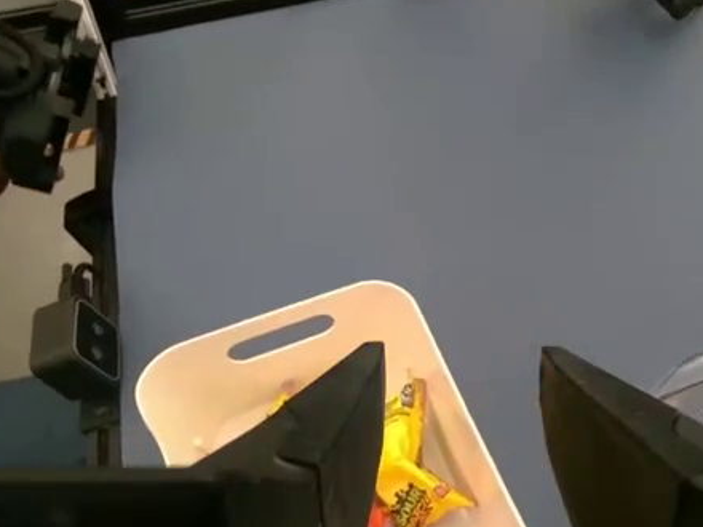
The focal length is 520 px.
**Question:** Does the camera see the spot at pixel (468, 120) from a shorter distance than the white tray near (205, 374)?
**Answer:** no

